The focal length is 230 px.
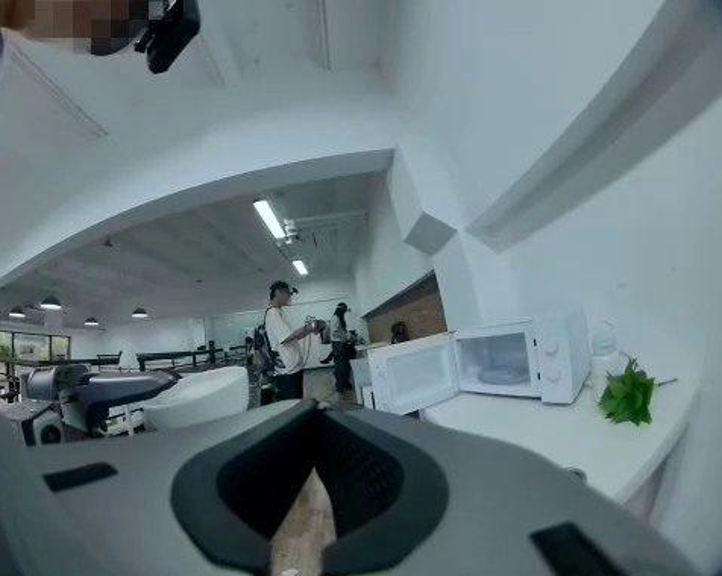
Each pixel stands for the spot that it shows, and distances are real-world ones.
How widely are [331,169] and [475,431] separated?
147.9 centimetres

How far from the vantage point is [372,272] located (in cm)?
365.5

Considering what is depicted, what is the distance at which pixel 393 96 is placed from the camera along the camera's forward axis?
138.2cm

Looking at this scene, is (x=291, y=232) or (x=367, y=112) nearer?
(x=367, y=112)

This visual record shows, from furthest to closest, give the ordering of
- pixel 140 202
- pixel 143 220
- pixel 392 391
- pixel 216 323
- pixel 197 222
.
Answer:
pixel 216 323 → pixel 197 222 → pixel 143 220 → pixel 140 202 → pixel 392 391

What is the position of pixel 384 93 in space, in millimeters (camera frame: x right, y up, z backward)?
(224, 1396, -1381)

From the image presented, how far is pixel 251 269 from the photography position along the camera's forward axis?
474.9 centimetres

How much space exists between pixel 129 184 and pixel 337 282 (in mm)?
4396

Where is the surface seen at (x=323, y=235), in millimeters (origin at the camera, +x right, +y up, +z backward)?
(-636, 924, -3923)

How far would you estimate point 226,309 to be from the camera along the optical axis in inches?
175.04

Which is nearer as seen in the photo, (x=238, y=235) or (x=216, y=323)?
(x=238, y=235)

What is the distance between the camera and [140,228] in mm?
2546

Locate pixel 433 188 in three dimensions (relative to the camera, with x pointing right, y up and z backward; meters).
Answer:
(0.387, 0.514, -1.151)

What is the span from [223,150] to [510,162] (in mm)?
1562

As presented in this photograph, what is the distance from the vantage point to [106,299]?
366.5 cm

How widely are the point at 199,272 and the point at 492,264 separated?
538.9 centimetres

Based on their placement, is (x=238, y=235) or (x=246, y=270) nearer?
(x=238, y=235)

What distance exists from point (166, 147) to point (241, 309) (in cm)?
388.9

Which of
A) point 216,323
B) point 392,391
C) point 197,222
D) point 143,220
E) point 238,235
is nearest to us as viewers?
point 392,391

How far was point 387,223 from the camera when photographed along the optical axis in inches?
96.43

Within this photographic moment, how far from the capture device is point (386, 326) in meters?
3.785

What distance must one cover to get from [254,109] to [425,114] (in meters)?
1.159

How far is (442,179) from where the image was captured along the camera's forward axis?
1162mm
